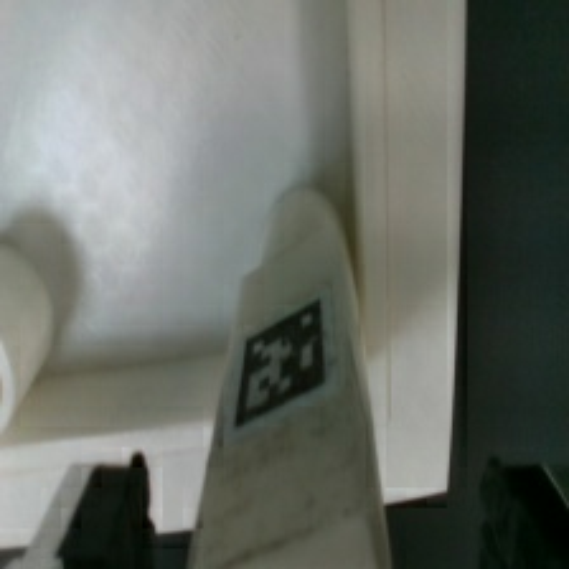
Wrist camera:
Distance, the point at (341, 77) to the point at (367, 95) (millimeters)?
roughly 28 millimeters

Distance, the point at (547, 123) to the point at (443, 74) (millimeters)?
roughly 57 millimeters

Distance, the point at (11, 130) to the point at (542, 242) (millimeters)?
roughly 193 millimeters

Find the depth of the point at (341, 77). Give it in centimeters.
That's 13.4 centimeters.

